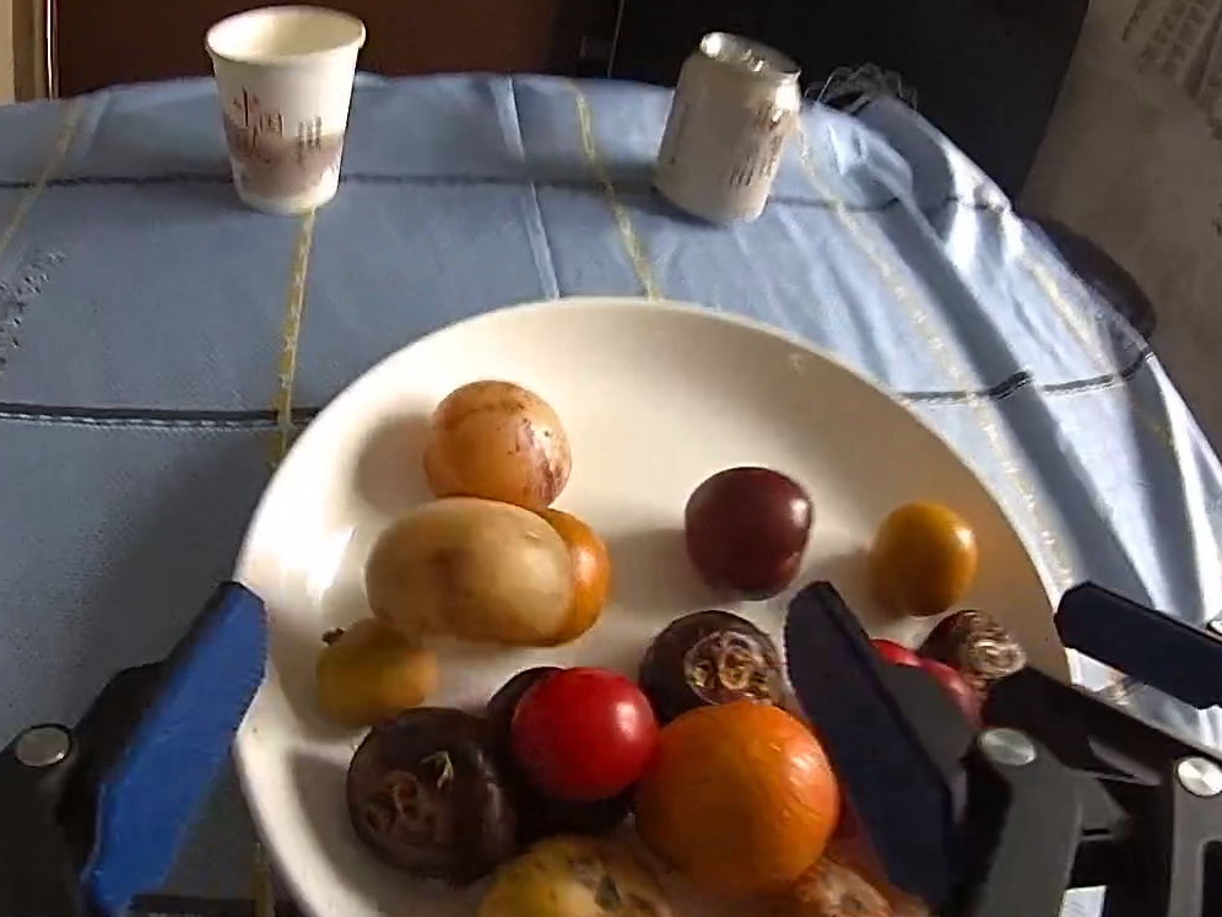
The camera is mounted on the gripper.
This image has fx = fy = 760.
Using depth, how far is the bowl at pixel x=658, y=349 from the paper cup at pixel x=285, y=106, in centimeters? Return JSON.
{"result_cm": 19.1}

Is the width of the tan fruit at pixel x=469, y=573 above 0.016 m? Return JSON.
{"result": true}

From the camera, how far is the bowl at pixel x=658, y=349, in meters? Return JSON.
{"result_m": 0.274}

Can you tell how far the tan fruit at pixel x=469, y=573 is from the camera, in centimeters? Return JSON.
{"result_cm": 16.8}

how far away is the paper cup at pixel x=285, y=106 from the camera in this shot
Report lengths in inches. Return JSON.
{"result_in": 11.9}

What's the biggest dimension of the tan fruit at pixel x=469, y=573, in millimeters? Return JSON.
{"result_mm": 51}

